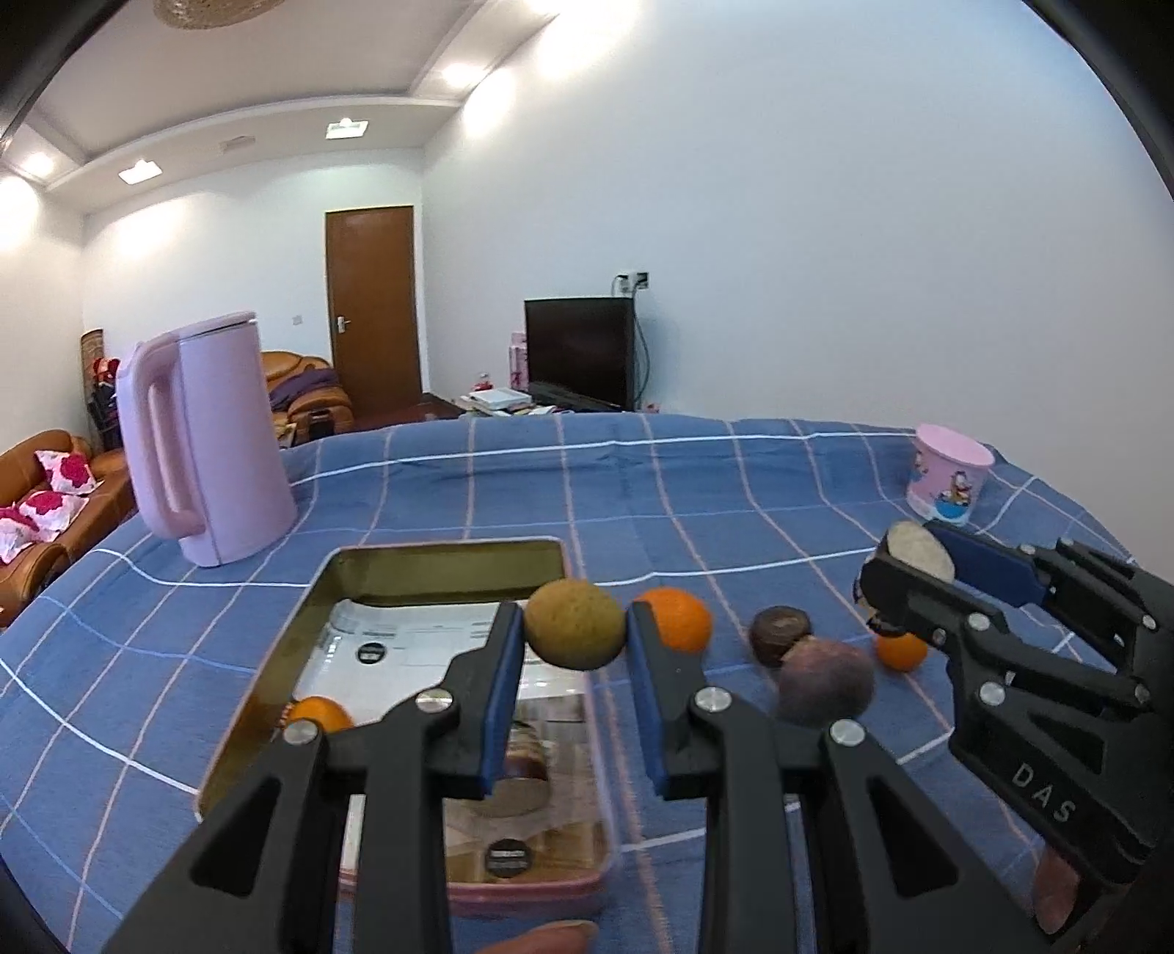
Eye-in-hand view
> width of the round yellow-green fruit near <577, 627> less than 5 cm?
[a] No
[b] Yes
b
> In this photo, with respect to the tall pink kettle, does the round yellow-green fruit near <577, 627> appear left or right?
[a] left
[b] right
b
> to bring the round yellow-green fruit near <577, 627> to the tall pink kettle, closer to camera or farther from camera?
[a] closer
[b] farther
b
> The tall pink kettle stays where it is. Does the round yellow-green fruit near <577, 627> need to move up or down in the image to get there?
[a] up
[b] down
a
